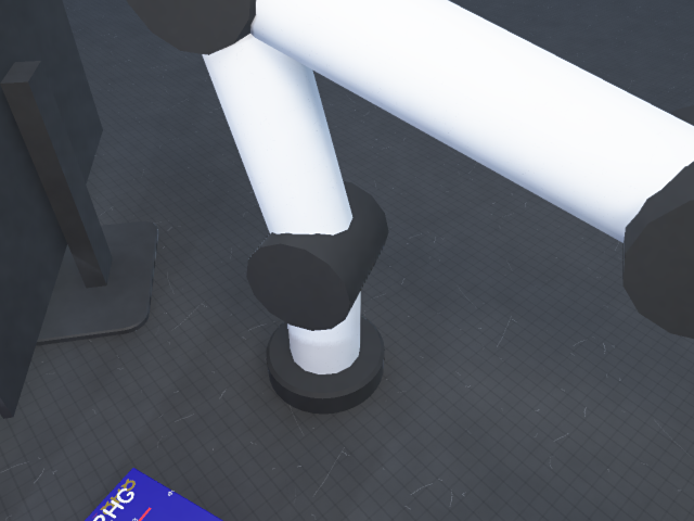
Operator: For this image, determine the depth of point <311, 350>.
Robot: ~56.9cm
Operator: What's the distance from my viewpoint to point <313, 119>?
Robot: ~43.5cm
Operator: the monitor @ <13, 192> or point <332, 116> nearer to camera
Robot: the monitor @ <13, 192>
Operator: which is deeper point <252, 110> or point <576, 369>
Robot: point <576, 369>
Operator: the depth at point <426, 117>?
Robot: ~34.1cm
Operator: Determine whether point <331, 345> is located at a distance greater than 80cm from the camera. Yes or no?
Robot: no
